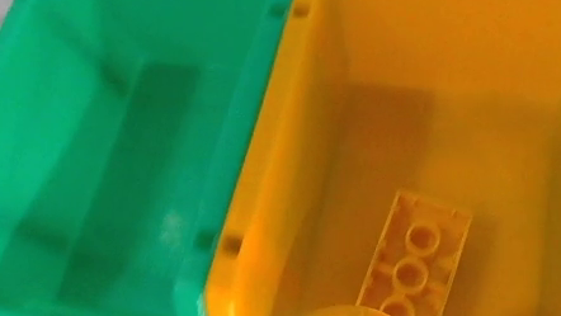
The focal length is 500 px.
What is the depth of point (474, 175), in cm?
22.6
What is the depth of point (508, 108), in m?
0.22
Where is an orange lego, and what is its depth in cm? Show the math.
Position in the image: (411, 272)
Edge pixels: (375, 254), (453, 281)
Size in pixels = √((453 - 375)² + (281 - 254)²) = 83 px
True size ≈ 3.2 cm
Depth = focal length · true size / size in pixels = 500 · 3.2 / 83 = 19.3 cm
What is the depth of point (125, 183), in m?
0.26
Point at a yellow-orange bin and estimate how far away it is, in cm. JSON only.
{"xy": [480, 81], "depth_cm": 21.4}
